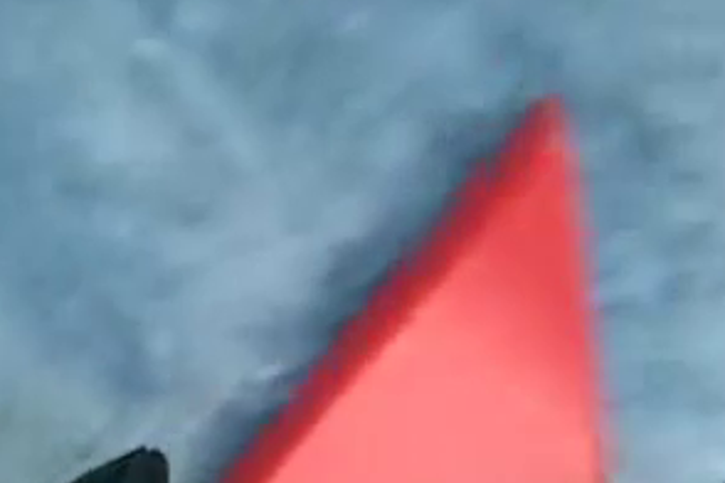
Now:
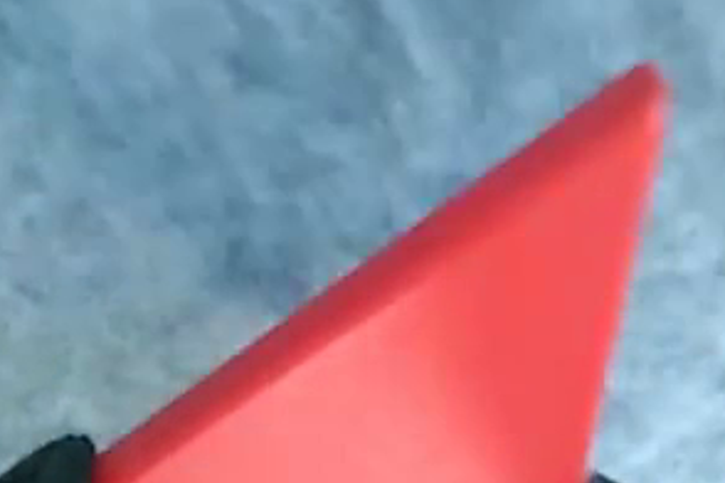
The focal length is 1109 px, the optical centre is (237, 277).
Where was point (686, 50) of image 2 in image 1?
[543, 73]
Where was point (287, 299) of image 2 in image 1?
[204, 402]
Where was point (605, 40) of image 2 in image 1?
[448, 82]
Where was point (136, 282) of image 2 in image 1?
[38, 416]
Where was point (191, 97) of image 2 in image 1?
[29, 227]
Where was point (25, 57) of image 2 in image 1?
out of view
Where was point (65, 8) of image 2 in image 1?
out of view
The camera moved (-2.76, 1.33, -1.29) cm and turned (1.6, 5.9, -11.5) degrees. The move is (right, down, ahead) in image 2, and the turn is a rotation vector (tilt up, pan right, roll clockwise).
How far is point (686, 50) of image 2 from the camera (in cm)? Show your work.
Same point in image 1: (543, 73)
Lens distortion: small
With the camera's turn undone = (543, 73) rotated by (-1.6, -5.9, 11.5) degrees = (453, 161)
Parallax in x = 453 - 686 = -233 px
Pixels from centre = 453 - 237 = 216 px
Depth = (focal length × move right - pixels from centre × move ahead) / parallax = (1109 × (-2.76) - 216 × (-1.29)) / (-233) = (-3060.84 - (-278.64)) / (-233) = -2782.2 / (-233) = 11.9 cm
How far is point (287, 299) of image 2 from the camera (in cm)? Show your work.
Same point in image 1: (204, 402)
Lens distortion: small
With the camera's turn undone = (204, 402) rotated by (-1.6, -5.9, 11.5) degrees = (62, 414)
Parallax in x = 62 - 287 = -225 px
Pixels from centre = 62 - 237 = -175 px
Depth = (focal length × move right - pixels from centre × move ahead) / parallax = (1109 × (-2.76) - (-175) × (-1.29)) / (-225) = (-3060.84 - 225.75) / (-225) = -3286.59 / (-225) = 14.6 cm
